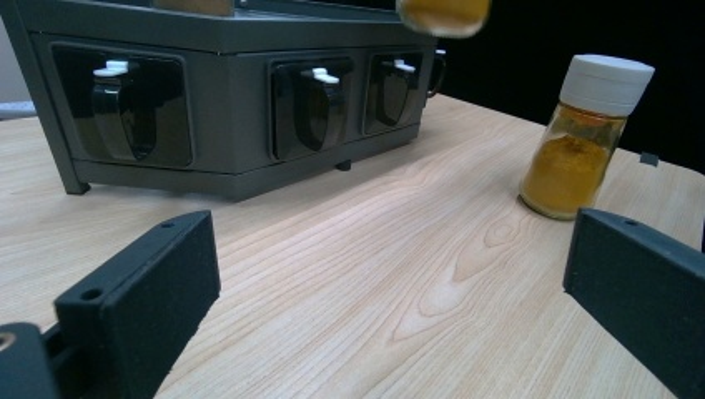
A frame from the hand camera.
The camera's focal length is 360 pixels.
Report the depth value at pixel (650, 238). Give it in m. Return JSON.
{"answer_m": 0.078}

How far away does pixel (207, 82) sit from the point where this was shot (m)? Return JSON.
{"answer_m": 0.247}

Depth reading at pixel (434, 286) (m)? Return JSON.
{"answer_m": 0.241}

How far away does pixel (250, 243) sit from the point where this was shot (m)? Return JSON.
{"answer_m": 0.260}

How far is pixel (586, 152) from where the picture was taken (m)? Return JSON.
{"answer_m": 0.298}

What's the distance from my viewpoint to pixel (105, 35) (m)? Return JSON.
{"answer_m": 0.231}

